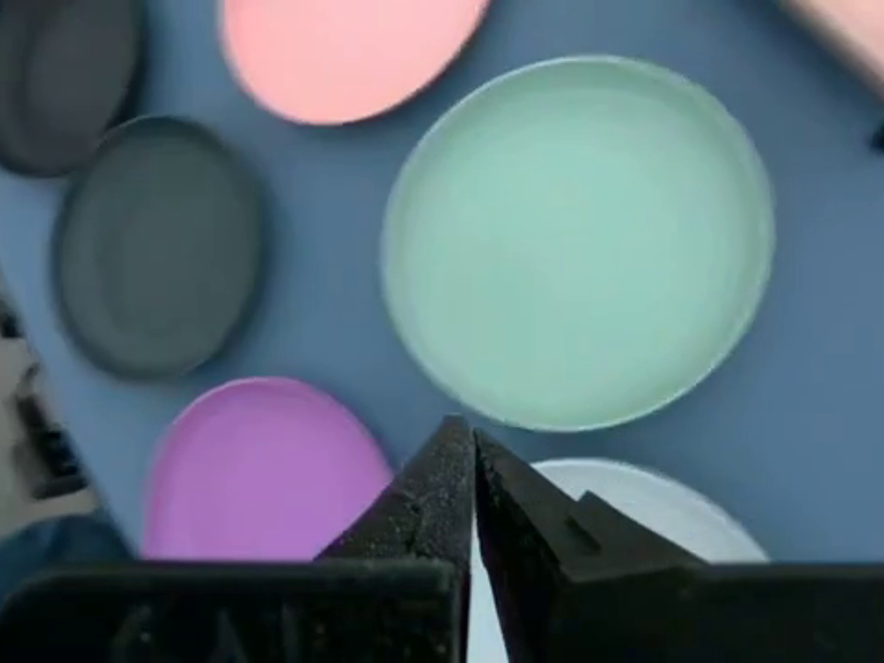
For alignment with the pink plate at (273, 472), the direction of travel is left.
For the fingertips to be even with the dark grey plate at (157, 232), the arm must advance 344 millimetres.
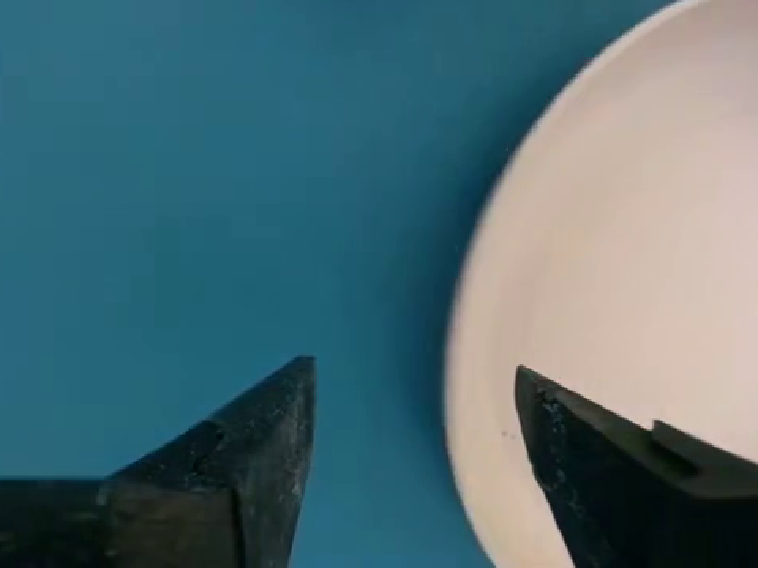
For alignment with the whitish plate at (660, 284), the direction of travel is right.
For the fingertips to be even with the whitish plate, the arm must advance 46 millimetres.
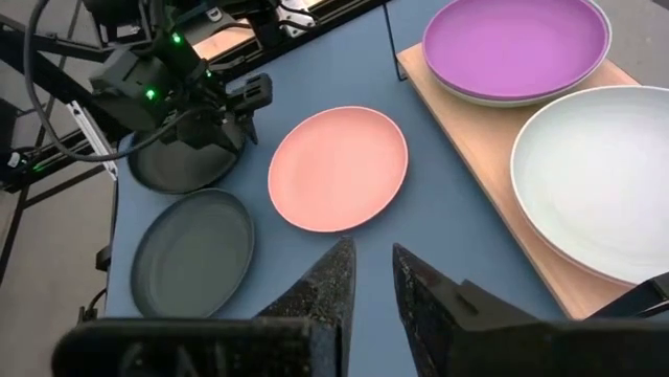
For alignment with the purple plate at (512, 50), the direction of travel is right.
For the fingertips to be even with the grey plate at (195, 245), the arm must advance 325 millimetres.
